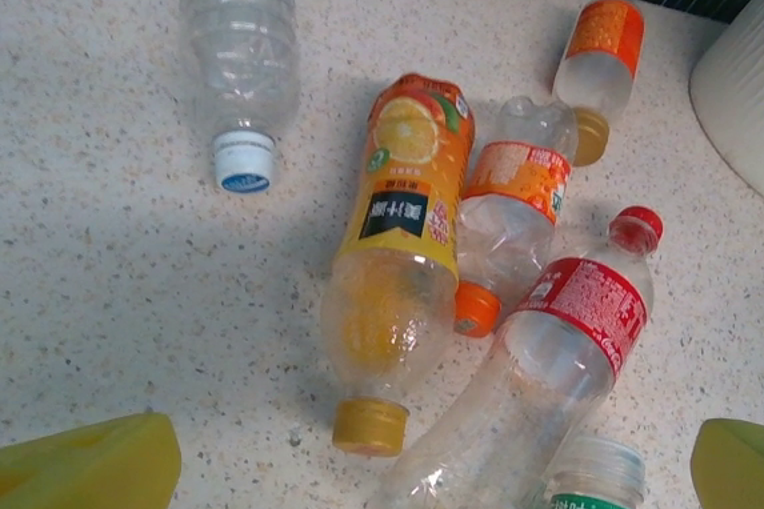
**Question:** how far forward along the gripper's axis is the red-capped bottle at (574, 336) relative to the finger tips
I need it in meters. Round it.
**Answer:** Roughly 0.13 meters.

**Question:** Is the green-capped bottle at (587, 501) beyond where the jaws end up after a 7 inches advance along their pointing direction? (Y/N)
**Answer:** N

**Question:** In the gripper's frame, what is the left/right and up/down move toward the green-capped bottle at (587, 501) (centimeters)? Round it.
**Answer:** Shift 7 centimeters to the right and 12 centimeters down.

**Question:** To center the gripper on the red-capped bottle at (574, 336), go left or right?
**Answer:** right

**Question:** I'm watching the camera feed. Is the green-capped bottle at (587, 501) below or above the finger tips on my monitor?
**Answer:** In the photo, the green-capped bottle at (587, 501) is below the finger tips.

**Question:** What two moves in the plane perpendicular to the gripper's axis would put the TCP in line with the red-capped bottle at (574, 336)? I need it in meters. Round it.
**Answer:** In the tool frame, pointing the fingers straight at the red-capped bottle at (574, 336) calls for a shift of 0.07 meters to the right and 0.07 meters down.

